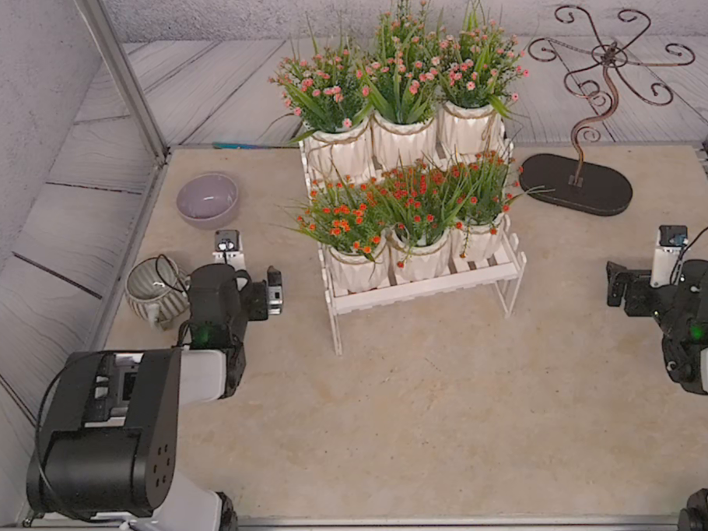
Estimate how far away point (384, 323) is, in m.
0.973
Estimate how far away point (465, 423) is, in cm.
86.9
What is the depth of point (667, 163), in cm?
120.9
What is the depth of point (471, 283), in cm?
86.5
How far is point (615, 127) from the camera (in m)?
1.245
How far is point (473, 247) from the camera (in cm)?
86.6
